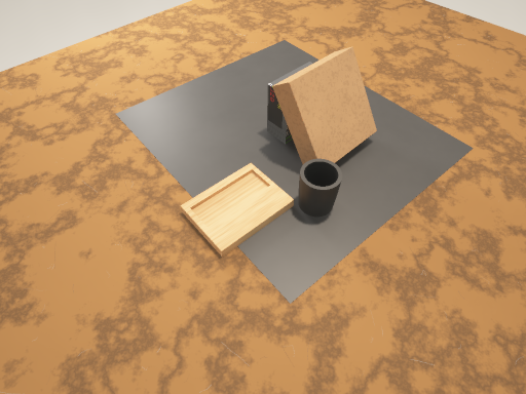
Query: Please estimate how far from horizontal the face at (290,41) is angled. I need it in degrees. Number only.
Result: 1
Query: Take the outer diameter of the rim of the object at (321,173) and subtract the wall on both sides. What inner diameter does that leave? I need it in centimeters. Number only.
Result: 3.6
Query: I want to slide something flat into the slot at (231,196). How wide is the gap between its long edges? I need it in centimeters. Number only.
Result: 3.4
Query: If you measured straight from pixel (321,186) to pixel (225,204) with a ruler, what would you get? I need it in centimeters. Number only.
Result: 11.3
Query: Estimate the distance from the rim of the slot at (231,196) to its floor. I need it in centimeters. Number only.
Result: 0.5
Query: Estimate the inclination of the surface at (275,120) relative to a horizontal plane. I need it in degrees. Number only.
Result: 90
